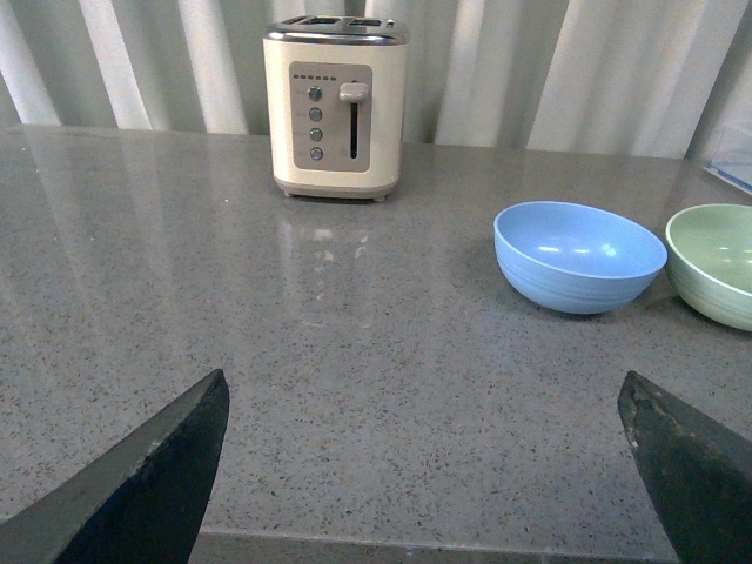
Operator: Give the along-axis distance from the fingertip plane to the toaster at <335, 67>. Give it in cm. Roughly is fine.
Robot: 44 cm
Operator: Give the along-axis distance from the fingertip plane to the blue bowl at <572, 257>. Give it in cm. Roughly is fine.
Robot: 31 cm
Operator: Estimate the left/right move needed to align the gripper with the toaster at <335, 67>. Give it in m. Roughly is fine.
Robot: 0.05 m to the left
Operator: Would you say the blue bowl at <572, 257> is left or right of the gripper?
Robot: right
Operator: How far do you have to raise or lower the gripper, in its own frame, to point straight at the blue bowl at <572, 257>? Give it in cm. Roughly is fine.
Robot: 12 cm down
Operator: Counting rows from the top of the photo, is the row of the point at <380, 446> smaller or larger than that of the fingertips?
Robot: larger
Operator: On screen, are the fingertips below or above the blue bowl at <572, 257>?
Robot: below
